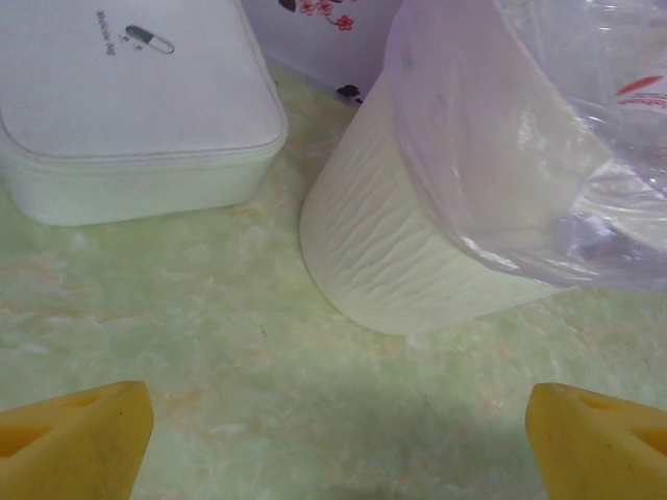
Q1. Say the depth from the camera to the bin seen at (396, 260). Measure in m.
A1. 0.315 m

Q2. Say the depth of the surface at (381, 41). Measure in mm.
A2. 528 mm

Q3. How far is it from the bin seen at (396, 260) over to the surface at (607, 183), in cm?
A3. 15.7 cm

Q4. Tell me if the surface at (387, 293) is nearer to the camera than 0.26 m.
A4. No

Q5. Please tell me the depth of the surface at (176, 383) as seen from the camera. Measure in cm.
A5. 33.7 cm

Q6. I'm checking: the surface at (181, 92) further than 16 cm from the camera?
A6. Yes

